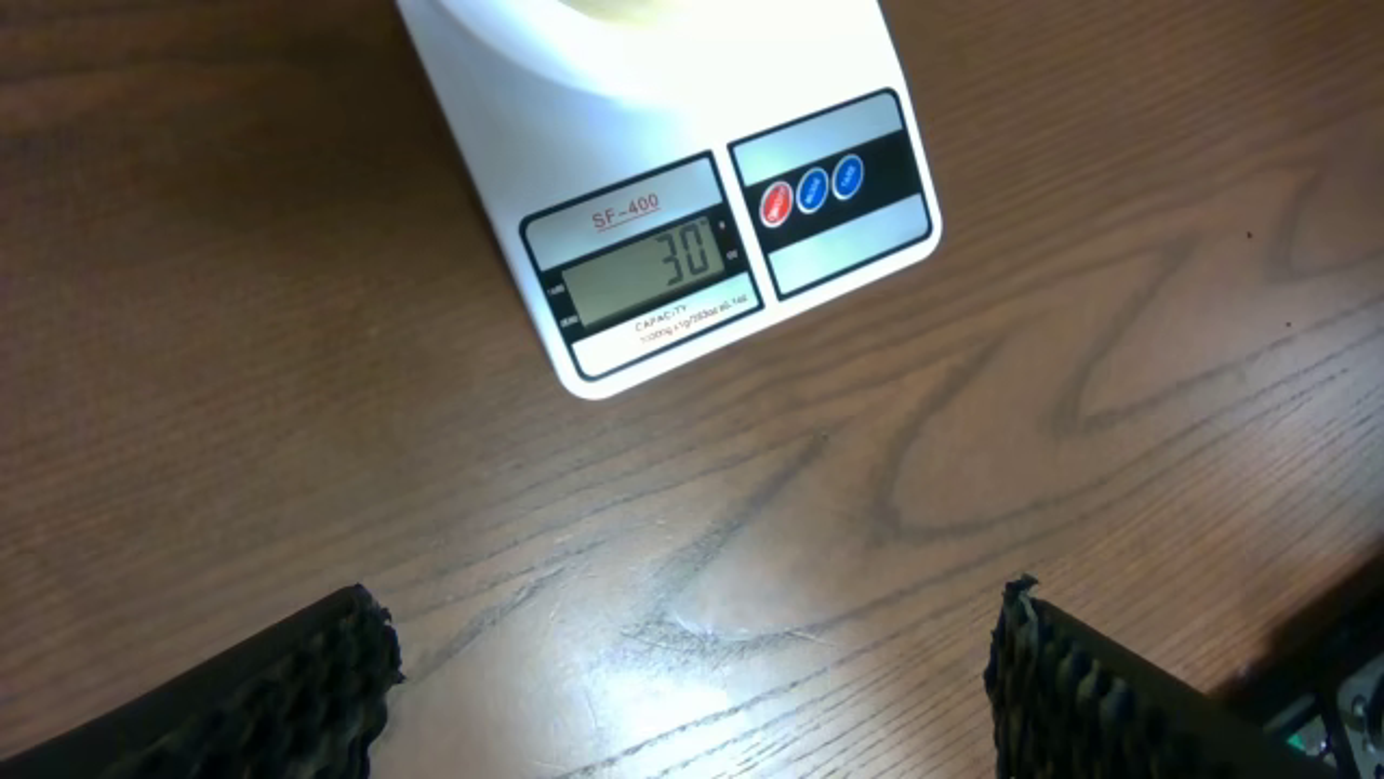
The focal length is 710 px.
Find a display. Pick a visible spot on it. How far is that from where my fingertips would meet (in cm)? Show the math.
Where the fingertips would meet: at (691, 639), depth ≈ 9.5 cm
Display: at (671, 260), depth ≈ 23.0 cm
Ahead = object depth - fingertip depth = 23.0 - 9.5 = 13.5 cm
Right of the fingertips ≈ -0.8 cm
Down from the fingertips ≈ -7.6 cm
Distance = √(ahead² + right² + down²) = √(13.5² + (-0.8)² + (-7.6)²) = 15.5 cm
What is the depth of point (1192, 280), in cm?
31.2
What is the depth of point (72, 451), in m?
0.203
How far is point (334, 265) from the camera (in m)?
0.220
